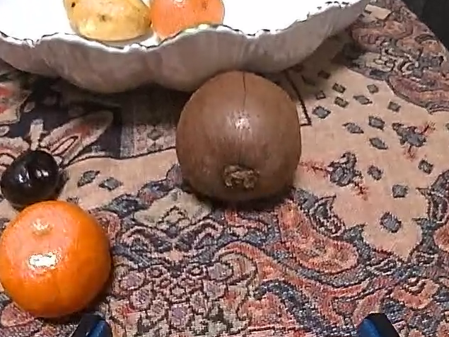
gripper aperture needed for the kiwi @ 236,134? Reply in plain English. -> I'd estimate 5.2 centimeters.
Depth estimate for the orange @ 51,255, please. Reply in plain English. -> Around 14.5 centimeters.
